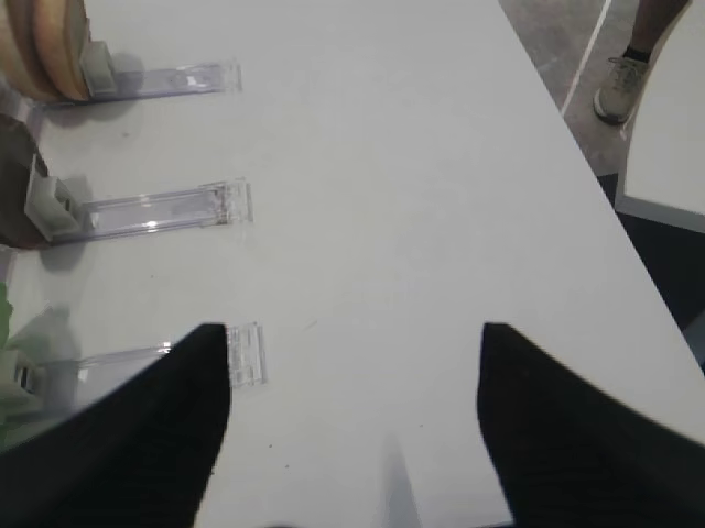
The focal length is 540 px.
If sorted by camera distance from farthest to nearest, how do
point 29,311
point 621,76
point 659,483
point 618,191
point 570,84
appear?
1. point 570,84
2. point 621,76
3. point 618,191
4. point 29,311
5. point 659,483

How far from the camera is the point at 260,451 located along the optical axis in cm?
30.4

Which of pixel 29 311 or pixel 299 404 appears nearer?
pixel 299 404

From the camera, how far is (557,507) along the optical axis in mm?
82

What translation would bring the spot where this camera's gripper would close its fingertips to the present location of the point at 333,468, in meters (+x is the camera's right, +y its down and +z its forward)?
(-0.012, 0.097, 0.177)

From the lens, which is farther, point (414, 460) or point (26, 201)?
point (26, 201)

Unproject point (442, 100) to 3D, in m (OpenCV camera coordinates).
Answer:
(0.076, -0.128, 0.471)

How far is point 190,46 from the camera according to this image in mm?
511

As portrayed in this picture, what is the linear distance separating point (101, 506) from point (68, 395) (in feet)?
0.984

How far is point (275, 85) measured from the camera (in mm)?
482

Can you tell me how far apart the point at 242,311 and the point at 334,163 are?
14.5cm

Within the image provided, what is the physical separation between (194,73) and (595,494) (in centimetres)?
49.3

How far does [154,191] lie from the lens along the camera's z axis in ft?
1.348

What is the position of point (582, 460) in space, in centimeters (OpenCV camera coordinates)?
(3.1, 2.9, 7.3)

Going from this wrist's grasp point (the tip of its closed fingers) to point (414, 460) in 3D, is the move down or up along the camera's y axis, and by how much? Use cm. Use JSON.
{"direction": "down", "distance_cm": 9.4}

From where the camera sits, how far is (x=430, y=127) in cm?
45.3

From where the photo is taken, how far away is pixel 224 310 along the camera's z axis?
1.163 ft

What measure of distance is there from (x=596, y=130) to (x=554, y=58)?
0.337 m

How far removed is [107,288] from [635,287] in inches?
13.99

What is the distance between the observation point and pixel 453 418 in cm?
31.6

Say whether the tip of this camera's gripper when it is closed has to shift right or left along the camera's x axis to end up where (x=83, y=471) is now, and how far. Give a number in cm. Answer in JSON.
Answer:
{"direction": "left", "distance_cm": 3.2}

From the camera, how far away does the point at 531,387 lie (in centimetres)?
9.2

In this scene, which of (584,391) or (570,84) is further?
(570,84)

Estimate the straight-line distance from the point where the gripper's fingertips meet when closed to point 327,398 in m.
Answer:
0.210

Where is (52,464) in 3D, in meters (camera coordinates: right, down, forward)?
(-0.037, 0.026, 0.065)

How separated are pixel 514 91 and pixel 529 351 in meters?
0.420

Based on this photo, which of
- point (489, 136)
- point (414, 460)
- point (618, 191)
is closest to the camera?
point (414, 460)
